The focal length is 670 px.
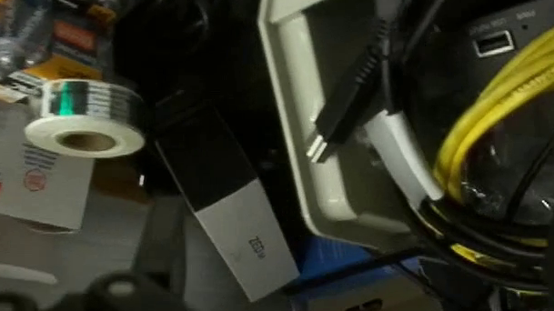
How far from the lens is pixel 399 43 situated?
28.9cm

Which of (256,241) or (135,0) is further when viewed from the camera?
(256,241)

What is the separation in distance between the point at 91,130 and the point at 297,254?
0.22 meters

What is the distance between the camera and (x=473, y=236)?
29.0 centimetres

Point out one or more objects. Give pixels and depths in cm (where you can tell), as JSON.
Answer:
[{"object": "blue box", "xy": [334, 257], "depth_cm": 52.6}, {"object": "ZED box", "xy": [243, 230], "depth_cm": 47.4}, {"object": "yellow-and-black coil", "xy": [485, 121]}]

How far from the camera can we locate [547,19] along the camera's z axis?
0.32 meters

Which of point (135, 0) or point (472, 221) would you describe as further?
point (135, 0)

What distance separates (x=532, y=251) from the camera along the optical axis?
276 millimetres

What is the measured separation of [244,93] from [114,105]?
0.401 feet

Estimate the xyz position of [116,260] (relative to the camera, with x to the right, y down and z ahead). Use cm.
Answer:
(-12.1, 7.9, 49.5)

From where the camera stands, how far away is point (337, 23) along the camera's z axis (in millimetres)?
339

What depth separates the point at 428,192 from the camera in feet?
0.97

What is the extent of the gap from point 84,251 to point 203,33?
0.597 feet

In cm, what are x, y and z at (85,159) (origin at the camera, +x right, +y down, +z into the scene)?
(-13.2, 0.3, 45.4)

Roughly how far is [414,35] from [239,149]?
19.2cm

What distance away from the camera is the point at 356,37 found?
0.35m

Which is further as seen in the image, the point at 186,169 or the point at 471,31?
the point at 186,169

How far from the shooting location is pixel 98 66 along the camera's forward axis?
0.37 metres
